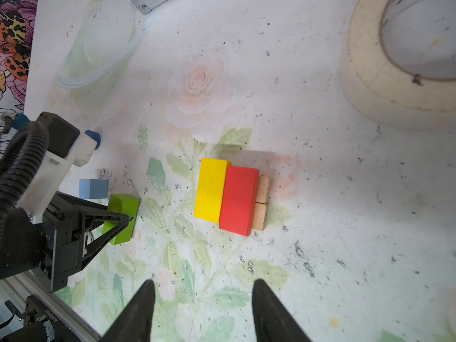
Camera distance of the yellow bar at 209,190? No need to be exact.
20 cm.

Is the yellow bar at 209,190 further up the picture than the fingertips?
Yes.

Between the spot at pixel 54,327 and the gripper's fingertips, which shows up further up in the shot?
The gripper's fingertips.

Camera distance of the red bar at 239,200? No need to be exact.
18 cm.

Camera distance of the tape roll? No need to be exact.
13 cm.

